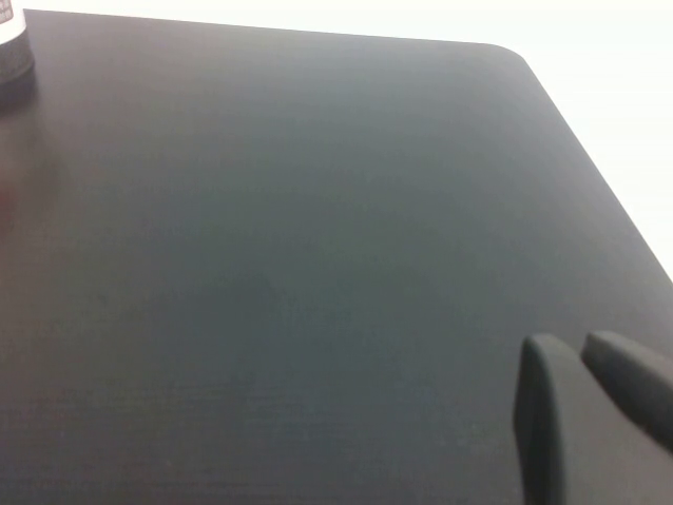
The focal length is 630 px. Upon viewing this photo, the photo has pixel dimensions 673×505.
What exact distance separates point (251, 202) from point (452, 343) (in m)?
0.128

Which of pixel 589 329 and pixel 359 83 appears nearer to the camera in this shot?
pixel 589 329

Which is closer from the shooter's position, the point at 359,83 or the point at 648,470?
the point at 648,470

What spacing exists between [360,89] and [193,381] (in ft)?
0.934

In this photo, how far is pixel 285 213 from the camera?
1.097 ft

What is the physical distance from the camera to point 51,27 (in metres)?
0.448

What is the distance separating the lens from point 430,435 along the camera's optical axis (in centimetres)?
24.4

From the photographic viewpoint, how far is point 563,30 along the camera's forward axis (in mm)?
531

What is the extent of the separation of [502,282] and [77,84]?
11.07 inches

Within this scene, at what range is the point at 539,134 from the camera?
0.464m

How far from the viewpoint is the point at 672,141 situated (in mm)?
557

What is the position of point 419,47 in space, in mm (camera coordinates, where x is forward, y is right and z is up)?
(545, 70, 174)

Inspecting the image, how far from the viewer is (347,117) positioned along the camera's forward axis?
1.398ft

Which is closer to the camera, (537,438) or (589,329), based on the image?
(537,438)

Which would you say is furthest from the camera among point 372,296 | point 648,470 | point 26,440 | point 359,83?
point 359,83

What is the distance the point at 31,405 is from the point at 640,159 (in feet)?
1.743

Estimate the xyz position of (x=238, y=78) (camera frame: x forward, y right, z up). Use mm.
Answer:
(442, -68, 121)

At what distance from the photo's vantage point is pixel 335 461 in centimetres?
23.0

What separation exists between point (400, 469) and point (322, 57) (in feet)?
1.154

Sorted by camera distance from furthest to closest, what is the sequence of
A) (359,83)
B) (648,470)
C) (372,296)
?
(359,83) → (372,296) → (648,470)

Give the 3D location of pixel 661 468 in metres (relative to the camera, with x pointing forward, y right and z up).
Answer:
(0.070, 0.035, -0.024)

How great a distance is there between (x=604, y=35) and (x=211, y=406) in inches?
17.98

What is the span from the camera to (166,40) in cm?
46.5
